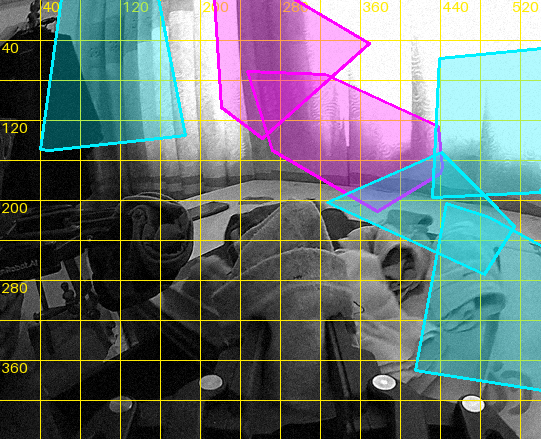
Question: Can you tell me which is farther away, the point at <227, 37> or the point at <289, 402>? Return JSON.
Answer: {"value": "point at <227, 37>"}

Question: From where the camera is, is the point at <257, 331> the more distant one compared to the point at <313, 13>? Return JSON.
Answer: {"value": false}

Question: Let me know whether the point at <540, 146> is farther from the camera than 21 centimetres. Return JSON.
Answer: {"value": true}

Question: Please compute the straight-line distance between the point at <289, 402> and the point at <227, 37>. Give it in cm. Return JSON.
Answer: {"value_cm": 99.7}

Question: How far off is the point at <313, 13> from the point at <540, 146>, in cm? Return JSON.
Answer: {"value_cm": 58.7}

